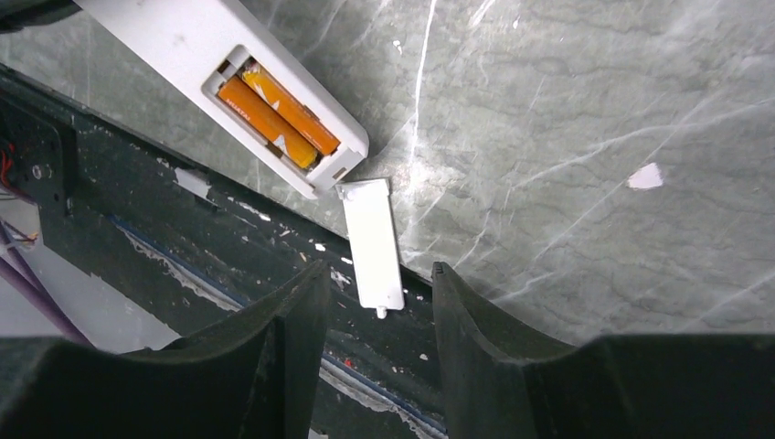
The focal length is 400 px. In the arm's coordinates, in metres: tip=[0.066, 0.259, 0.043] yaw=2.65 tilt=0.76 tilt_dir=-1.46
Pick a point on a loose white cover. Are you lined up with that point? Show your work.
Loose white cover: at (373, 241)
Spot straight below the gripper: (417, 242)
Error right in the picture: about -0.022 m
Error up in the picture: about -0.003 m
Picture right, in the arm's axes = (cos(yaw), sin(yaw)) = (cos(2.65), sin(2.65)) = (-0.882, 0.472)
Picture up, in the arm's axes = (-sin(yaw), cos(yaw)) = (-0.472, -0.882)
Move = error right * picture right + error up * picture up = -0.022 * (-0.882, 0.472) + (-0.003) * (-0.472, -0.882) = (0.021, -0.008) m
New position = tip + move = (0.066, 0.259) + (0.021, -0.008) = (0.087, 0.251) m
Distance to move = sqrt(0.021^2 + (-0.008)^2) = 0.022 m
Lined up (within 0.02 m)? 0.022 >= 0.02, so no
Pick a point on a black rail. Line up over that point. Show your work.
Black rail: at (137, 210)
Spot straight below the gripper: (417, 242)
Error right in the picture: about -0.205 m
Error up in the picture: about -0.008 m (measured in the arm's xy plane; from this camera angle, the point appears above the landing spot)
Picture right, in the arm's axes = (cos(yaw), sin(yaw)) = (cos(2.65), sin(2.65)) = (-0.882, 0.472)
Picture up, in the arm's axes = (-sin(yaw), cos(yaw)) = (-0.472, -0.882)
Move = error right * picture right + error up * picture up = -0.205 * (-0.882, 0.472) + (-0.008) * (-0.472, -0.882) = (0.185, -0.090) m
New position = tip + move = (0.066, 0.259) + (0.185, -0.090) = (0.251, 0.169) m
Distance to move = sqrt(0.185^2 + (-0.090)^2) = 0.206 m
Already lined up (within 0.02 m)? 0.206 >= 0.02, so no
